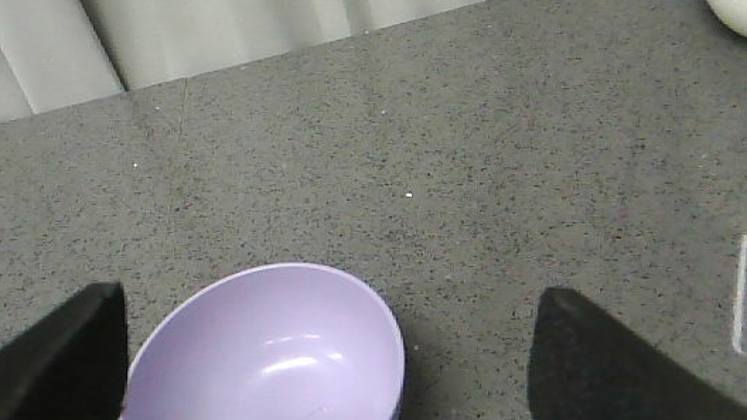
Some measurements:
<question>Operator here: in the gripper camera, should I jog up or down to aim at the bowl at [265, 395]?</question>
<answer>Down.</answer>
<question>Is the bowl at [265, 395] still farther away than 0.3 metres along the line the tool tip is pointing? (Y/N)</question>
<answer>N.</answer>
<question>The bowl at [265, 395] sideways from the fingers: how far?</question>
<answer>Left by 0.033 metres.</answer>
